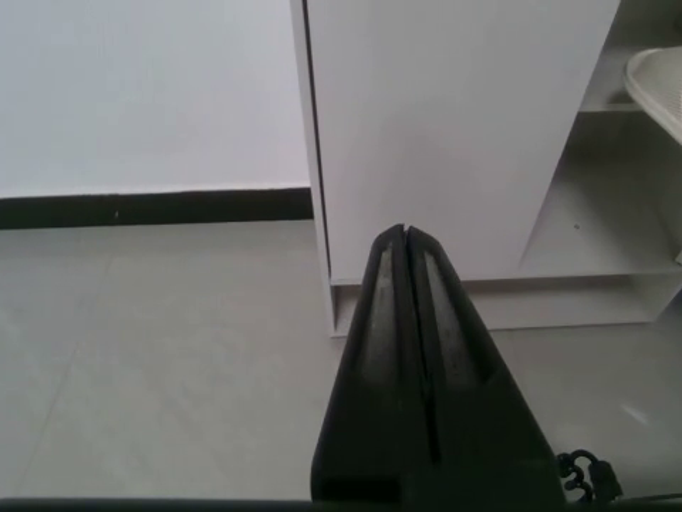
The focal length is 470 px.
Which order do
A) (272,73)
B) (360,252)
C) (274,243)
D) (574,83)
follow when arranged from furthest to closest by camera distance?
(274,243), (272,73), (360,252), (574,83)

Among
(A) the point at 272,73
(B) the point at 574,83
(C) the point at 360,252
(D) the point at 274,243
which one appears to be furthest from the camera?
(D) the point at 274,243

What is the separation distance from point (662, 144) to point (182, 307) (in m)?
0.85

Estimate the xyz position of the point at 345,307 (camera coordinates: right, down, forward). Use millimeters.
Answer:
(8, 84, 751)

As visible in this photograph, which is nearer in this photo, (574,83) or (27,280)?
(574,83)

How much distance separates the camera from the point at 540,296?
800 mm

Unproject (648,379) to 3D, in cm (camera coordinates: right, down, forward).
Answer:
(50.7, 20.3, 72.3)

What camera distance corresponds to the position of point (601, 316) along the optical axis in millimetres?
786

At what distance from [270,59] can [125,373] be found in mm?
554

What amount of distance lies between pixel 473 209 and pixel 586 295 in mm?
379

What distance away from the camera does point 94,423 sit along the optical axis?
2.339 feet

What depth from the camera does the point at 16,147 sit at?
2.749ft

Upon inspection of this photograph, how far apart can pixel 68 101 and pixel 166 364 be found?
1.515ft

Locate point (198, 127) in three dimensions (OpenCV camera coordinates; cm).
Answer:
(-24.7, -22.2, 81.4)

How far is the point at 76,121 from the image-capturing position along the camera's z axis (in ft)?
2.64

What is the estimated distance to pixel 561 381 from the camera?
2.388 feet

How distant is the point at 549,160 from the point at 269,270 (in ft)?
1.75

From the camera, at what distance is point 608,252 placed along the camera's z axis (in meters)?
0.69

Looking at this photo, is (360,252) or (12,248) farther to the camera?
(12,248)

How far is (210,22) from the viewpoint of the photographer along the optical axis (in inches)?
27.27

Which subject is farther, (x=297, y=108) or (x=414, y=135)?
(x=297, y=108)

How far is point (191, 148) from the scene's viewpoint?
0.84 meters

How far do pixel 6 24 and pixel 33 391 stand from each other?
55.6cm
